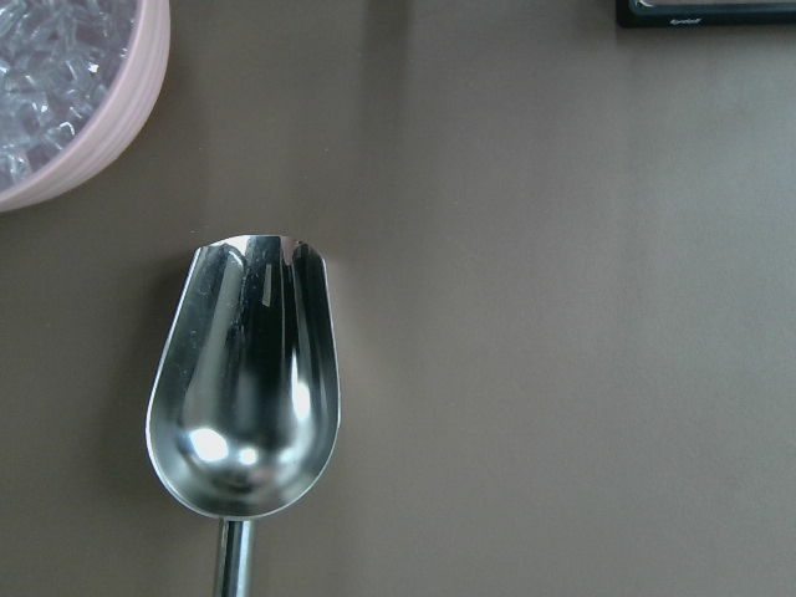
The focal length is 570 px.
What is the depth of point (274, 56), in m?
0.322
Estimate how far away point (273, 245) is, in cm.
31.5
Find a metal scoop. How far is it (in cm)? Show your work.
Pixel: (244, 411)
Edges: (153, 390), (335, 439)
Size in the image = sqrt((335 - 153)^2 + (439 - 390)^2) = 188 px
True size ≈ 9.5 cm
Depth = focal length * true size / size in the image = 570 * 9.5 / 188 = 28.8 cm
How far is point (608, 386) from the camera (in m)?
0.320
